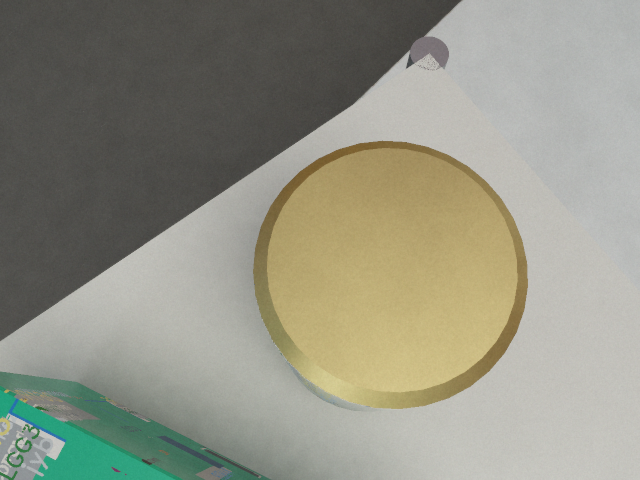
I want to know how far point (530, 474) is from the camera.

I'd estimate 0.255 m.

I want to know how far the can at (389, 276) is from the camera.

I'd estimate 0.165 m.

I want to know how far point (132, 461) is from the camera.

I'd estimate 0.172 m.

